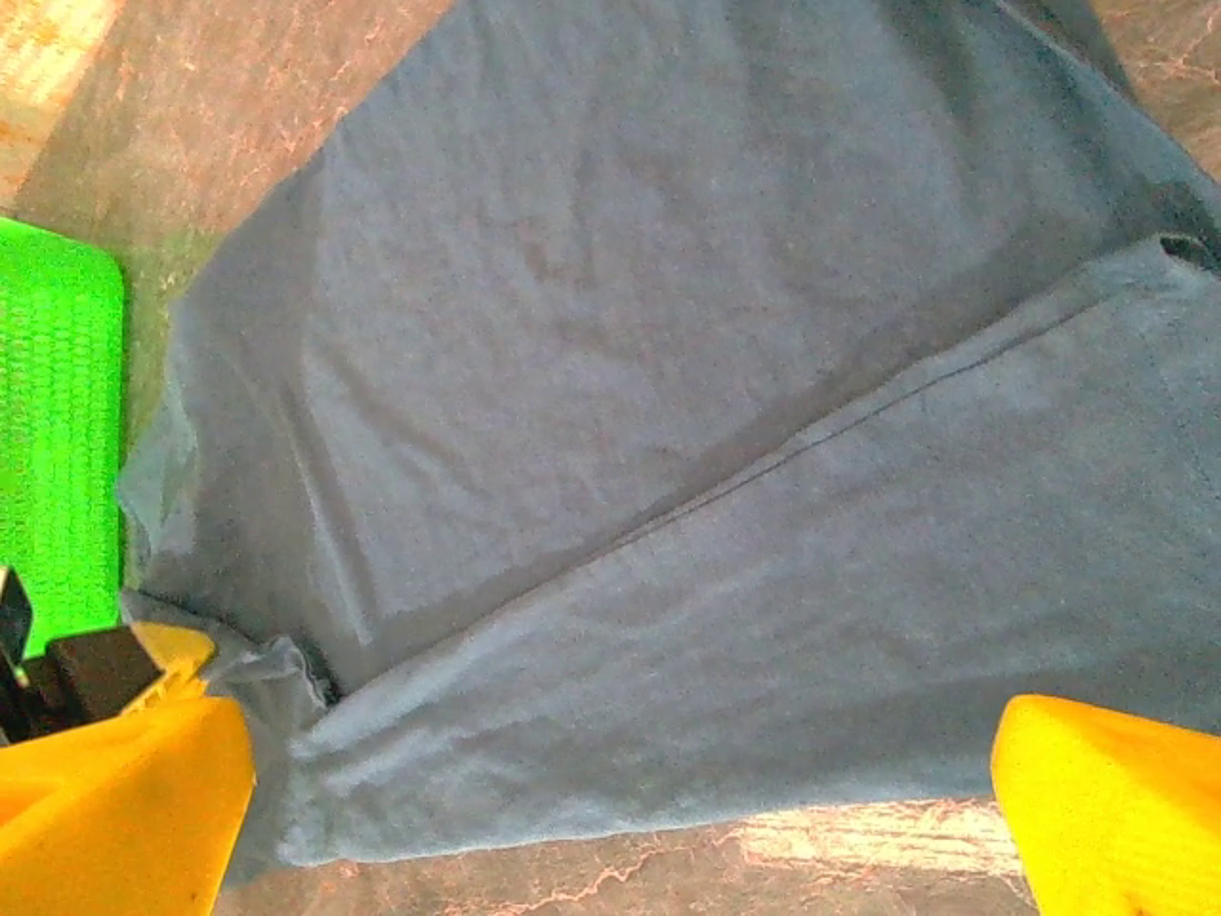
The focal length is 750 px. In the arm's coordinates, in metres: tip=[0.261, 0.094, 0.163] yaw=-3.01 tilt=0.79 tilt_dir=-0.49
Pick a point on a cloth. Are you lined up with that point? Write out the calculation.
Cloth: at (697, 405)
Where the gripper would land if lowered straight down: (956, 565)
Error right in the image: about -0.085 m
Error up in the image: about 0.047 m
Image right, in the arm's axes = (cos(yaw), sin(yaw)) = (cos(-3.01), sin(-3.01)) = (-0.991, -0.131)
Image up, in the arm's axes = (-sin(yaw), cos(yaw)) = (0.131, -0.991)
Move = error right * image right + error up * image up = -0.085 * (-0.991, -0.131) + 0.047 * (0.131, -0.991) = (0.090, -0.035) m
Goal = tip + move = (0.261, 0.094) + (0.090, -0.035) = (0.351, 0.059) m
Length of the move = sqrt(0.090^2 + (-0.035)^2) = 0.097 m
Lined up (within 0.02 m)? 0.097 >= 0.02, so no
